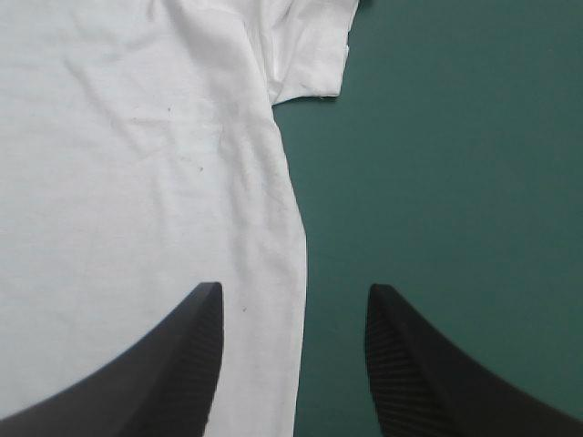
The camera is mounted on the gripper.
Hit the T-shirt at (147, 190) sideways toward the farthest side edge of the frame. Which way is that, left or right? right
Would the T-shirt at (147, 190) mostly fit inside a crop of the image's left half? yes
